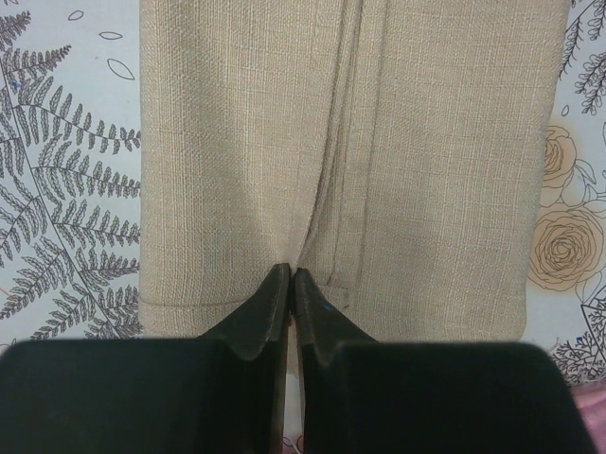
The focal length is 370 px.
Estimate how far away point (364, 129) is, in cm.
14.6
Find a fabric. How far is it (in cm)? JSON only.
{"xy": [354, 141], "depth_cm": 14.7}
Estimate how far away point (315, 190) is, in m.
0.146
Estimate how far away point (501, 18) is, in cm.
13.9
